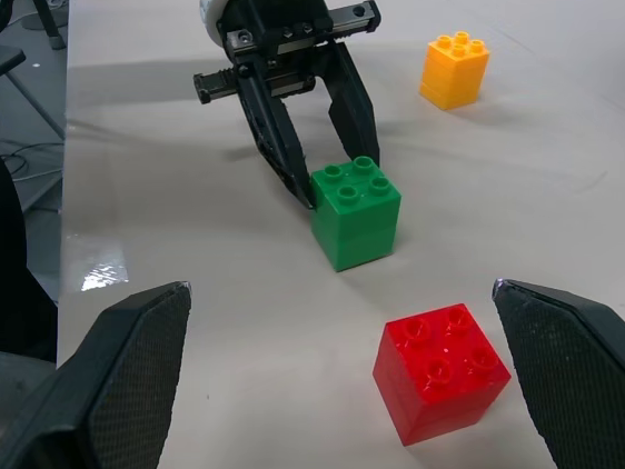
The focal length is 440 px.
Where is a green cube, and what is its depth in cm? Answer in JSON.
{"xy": [357, 211], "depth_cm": 18.4}
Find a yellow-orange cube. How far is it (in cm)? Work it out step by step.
Location: (454, 71)
Endpoints: (442, 109), (464, 31)
Apparent size = sqrt((464 - 442)**2 + (109 - 31)**2) = 81 px
True size ~ 5.4 cm
Depth = focal length * true size / apparent size = 440 * 5.4 / 81 = 29.3 cm
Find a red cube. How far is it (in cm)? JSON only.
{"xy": [440, 370], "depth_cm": 13.5}
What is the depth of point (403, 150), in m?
0.269
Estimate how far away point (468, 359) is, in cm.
13.5
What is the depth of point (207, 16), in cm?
22.6
